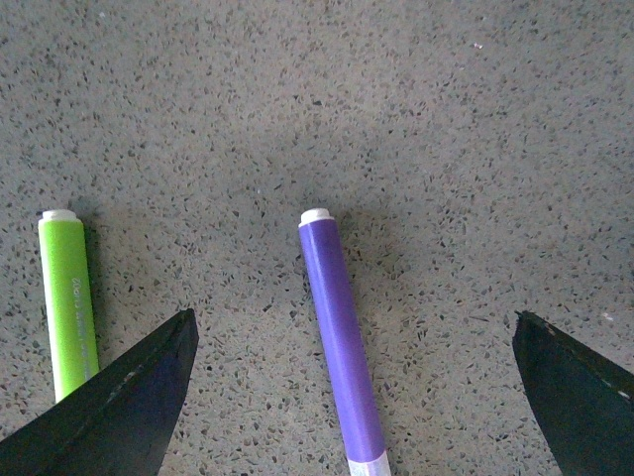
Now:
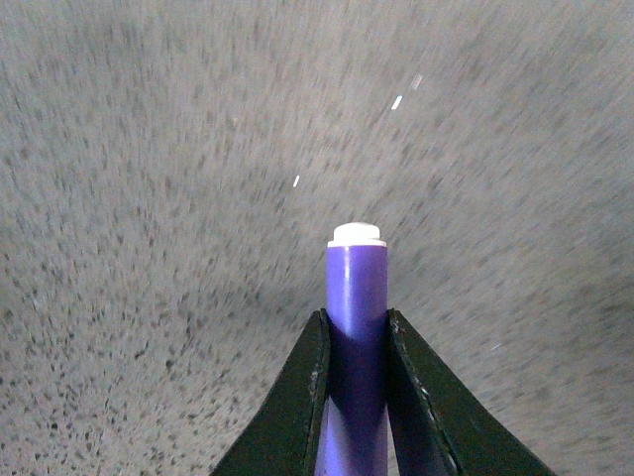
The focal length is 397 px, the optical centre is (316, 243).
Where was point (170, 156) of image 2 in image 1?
[270, 135]
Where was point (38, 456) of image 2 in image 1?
[202, 391]
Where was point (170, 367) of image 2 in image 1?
[295, 316]
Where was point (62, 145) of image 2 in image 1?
[175, 133]
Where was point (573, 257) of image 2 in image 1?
out of view
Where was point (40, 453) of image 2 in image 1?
[203, 389]
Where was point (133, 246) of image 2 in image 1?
[249, 217]
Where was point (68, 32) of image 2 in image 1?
[161, 27]
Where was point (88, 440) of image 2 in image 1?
[238, 378]
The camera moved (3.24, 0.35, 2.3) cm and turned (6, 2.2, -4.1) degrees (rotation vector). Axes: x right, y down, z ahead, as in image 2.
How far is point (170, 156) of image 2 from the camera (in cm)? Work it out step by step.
In image 1: (270, 135)
Lens distortion: small
Corrected for the turn = (270, 135) rotated by (-6, -2.2, 4.1) degrees = (262, 175)
Parallax in x = 262 - 170 = 92 px
Pixels from centre = 262 - 316 = -54 px
Depth = (focal length × move right - pixels from centre × move ahead) / parallax = (397 × 3.24 - (-54) × 2.3) / 92 = (1286.28 - (-124.2)) / 92 = 1410.48 / 92 = 15.3 cm
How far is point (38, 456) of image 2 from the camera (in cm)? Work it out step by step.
In image 1: (202, 391)
Lens distortion: small
Corrected for the turn = (202, 391) rotated by (-6, -2.2, 4.1) degrees = (167, 433)
Parallax in x = 167 - 38 = 129 px
Pixels from centre = 167 - 316 = -149 px
Depth = (focal length × move right - pixels from centre × move ahead) / parallax = (397 × 3.24 - (-149) × 2.3) / 129 = (1286.28 - (-342.7)) / 129 = 1628.98 / 129 = 12.6 cm
